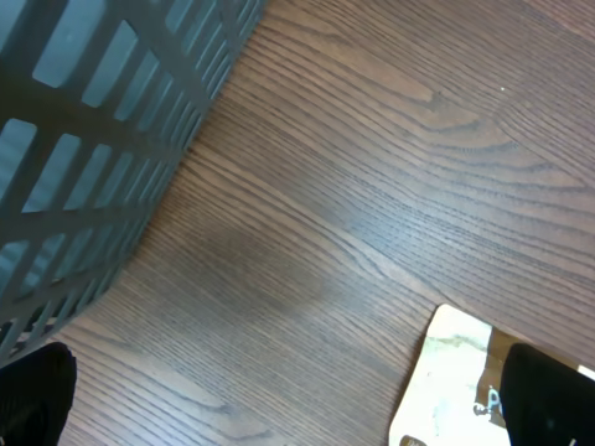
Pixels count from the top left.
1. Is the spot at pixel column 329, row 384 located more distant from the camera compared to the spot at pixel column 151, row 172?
yes
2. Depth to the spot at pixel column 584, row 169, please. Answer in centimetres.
30.6 centimeters
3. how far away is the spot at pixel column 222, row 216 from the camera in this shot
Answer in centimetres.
30.5 centimeters
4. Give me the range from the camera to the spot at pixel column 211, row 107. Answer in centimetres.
30.0 centimeters
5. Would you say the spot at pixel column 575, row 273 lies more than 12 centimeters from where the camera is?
yes
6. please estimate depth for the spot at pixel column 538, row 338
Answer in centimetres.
30.9 centimeters
